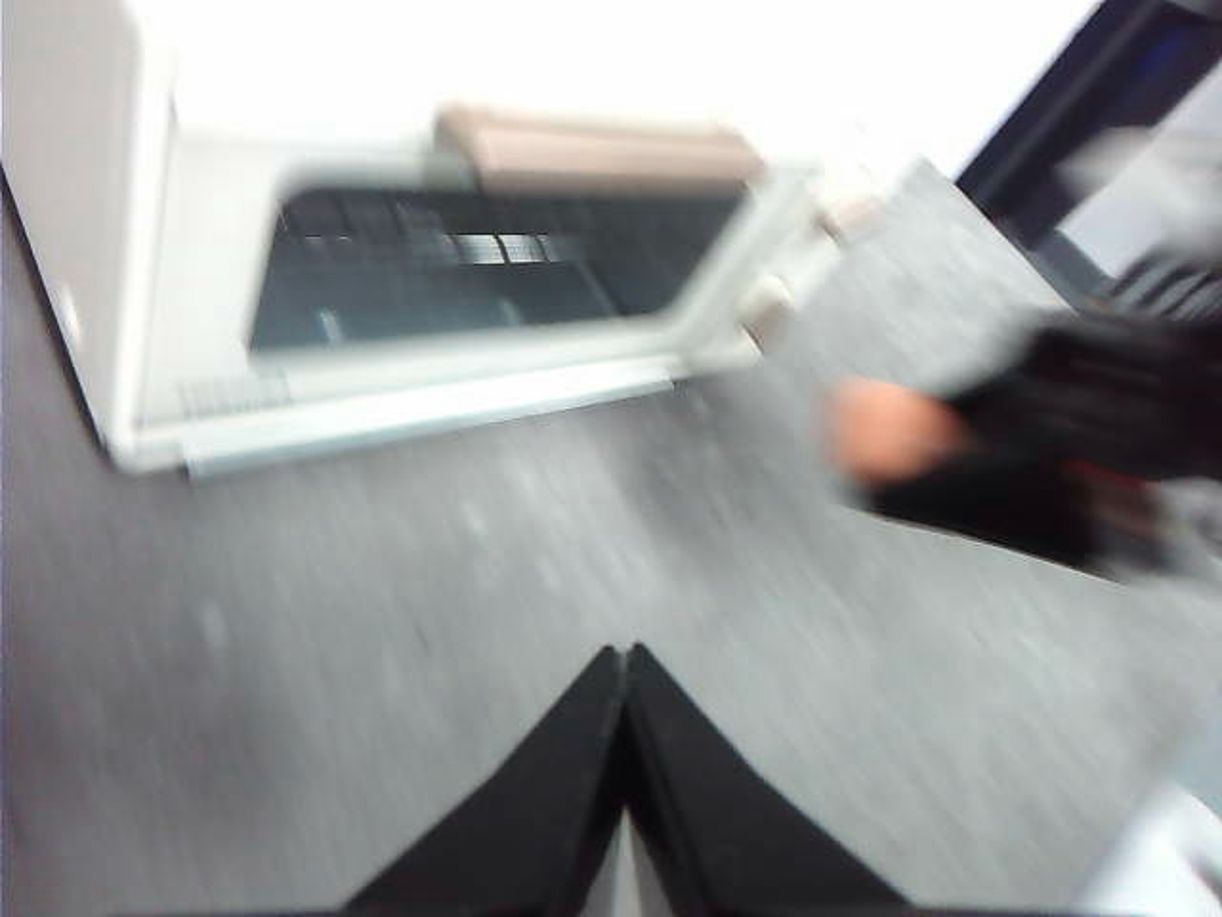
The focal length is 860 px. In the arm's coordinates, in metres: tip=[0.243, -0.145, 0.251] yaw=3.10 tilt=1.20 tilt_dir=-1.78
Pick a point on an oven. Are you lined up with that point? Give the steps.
Oven: at (134, 287)
Spot straight below the gripper: below the picture
Gap right in the picture ≈ -0.122 m
Gap up in the picture ≈ 0.157 m
Picture right, in the arm's axes = (cos(yaw), sin(yaw)) = (cos(3.10), sin(3.10)) = (-0.999, 0.042)
Picture up, in the arm's axes = (-sin(yaw), cos(yaw)) = (-0.042, -0.999)
Move = gap right · picture right + gap up · picture up = -0.122 · (-0.999, 0.042) + 0.157 · (-0.042, -0.999) = (0.115, -0.162) m
Target = tip + move = (0.243, -0.145) + (0.115, -0.162) = (0.358, -0.307) m
Distance to move = √(0.115² + (-0.162)²) = 0.199 m
Lined up (within 0.02 m)? 0.199 ≥ 0.02, so no
